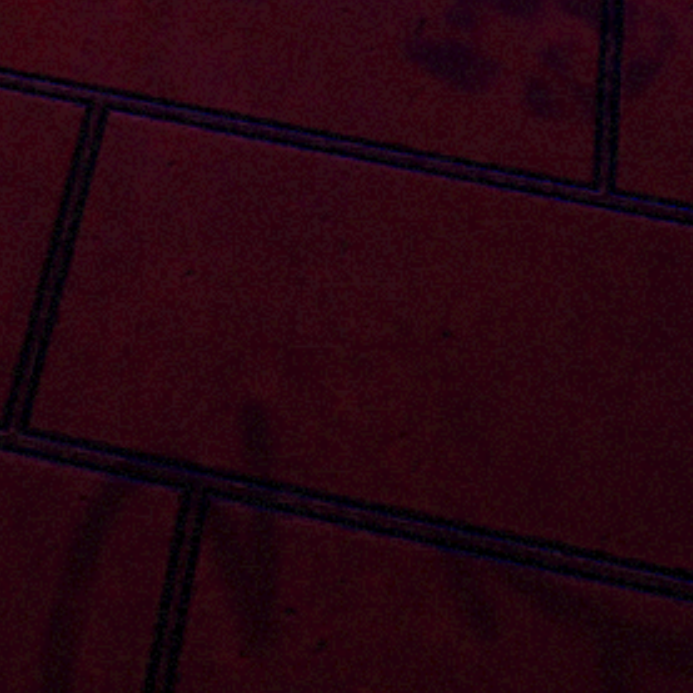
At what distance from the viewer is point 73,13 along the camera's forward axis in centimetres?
111

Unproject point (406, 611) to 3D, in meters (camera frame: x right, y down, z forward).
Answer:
(0.06, 0.32, 1.10)

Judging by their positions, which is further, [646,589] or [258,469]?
[646,589]

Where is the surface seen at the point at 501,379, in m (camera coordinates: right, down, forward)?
(0.20, 0.03, 1.17)

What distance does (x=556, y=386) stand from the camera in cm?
118

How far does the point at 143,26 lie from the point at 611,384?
839 mm

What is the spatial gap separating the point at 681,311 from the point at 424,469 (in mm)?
434

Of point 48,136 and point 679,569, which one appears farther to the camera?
point 679,569

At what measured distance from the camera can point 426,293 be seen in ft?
3.82

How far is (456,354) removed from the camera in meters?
1.16

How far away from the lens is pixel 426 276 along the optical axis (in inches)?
46.0

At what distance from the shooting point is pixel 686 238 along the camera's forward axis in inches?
49.6

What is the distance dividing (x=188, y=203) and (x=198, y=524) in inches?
16.9

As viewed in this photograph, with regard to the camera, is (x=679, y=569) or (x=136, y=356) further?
(x=679, y=569)

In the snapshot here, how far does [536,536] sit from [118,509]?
0.53m

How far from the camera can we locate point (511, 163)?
1.22 meters

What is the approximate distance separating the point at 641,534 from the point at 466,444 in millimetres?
241

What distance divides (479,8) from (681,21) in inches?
12.6

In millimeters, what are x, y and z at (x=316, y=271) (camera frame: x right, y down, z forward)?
(-47, -110, 1135)

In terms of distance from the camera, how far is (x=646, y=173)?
1263mm

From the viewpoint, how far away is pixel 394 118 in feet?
3.92
